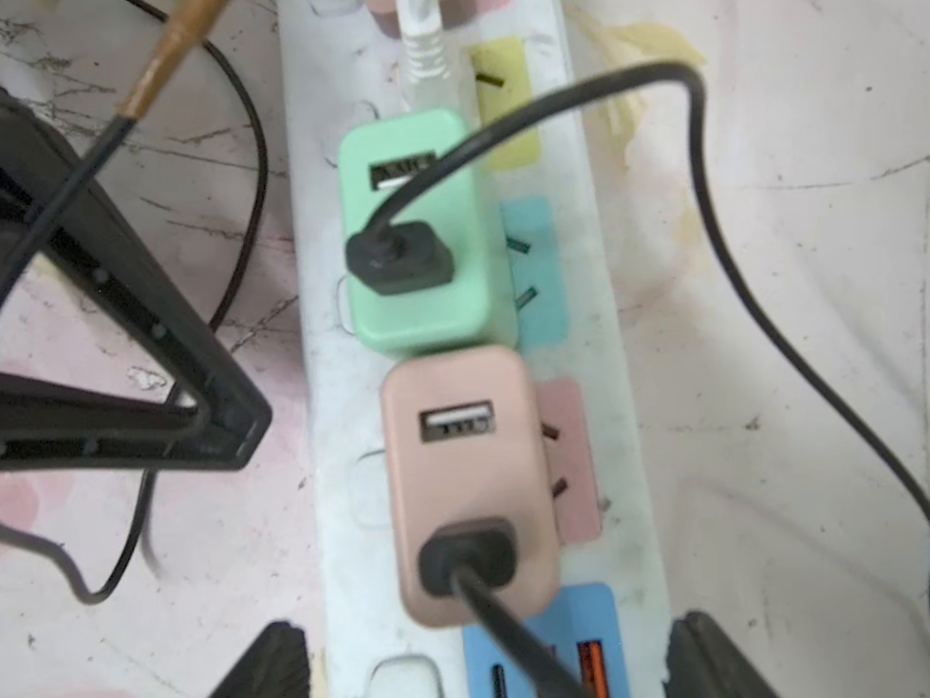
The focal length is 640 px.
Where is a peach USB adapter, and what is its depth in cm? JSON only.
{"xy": [461, 411], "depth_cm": 10.5}
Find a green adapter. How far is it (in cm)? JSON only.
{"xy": [461, 312], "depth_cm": 10.3}
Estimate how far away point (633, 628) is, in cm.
13.7
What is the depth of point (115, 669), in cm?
17.6
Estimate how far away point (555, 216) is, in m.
0.16
